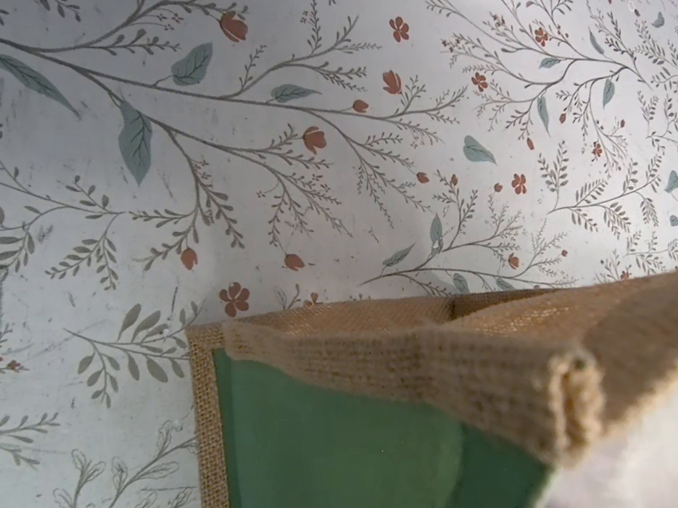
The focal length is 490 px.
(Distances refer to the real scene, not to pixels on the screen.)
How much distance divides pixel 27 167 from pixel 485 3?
0.337 meters

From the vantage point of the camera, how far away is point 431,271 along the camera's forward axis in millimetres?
340

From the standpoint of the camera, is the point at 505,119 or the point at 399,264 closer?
the point at 399,264

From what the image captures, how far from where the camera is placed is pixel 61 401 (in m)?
0.253

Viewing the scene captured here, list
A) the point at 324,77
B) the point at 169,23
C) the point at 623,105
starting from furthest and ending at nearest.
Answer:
the point at 623,105 > the point at 324,77 > the point at 169,23

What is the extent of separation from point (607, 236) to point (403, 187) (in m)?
0.218

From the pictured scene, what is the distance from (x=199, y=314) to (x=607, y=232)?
355 millimetres

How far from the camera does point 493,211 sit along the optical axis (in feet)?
1.208

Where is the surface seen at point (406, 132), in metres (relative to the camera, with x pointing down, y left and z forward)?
(-0.080, -0.051, 0.347)

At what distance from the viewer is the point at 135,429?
0.857 feet

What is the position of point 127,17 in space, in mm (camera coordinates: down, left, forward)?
(-119, 110, 290)

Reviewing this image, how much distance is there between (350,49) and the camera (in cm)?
33.9

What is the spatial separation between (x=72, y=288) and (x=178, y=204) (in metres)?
0.064

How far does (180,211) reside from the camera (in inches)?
11.20

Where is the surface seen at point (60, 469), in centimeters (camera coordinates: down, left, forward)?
(9.6, 12.8, 24.8)

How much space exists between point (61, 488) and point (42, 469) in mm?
12

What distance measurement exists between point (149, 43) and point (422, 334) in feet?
0.903

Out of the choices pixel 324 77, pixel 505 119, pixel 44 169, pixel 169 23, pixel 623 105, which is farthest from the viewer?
pixel 623 105

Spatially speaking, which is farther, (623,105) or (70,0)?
(623,105)

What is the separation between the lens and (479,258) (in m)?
0.358

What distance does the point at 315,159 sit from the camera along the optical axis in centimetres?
31.9

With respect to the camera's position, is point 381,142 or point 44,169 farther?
point 381,142

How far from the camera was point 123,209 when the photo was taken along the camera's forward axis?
0.275 m
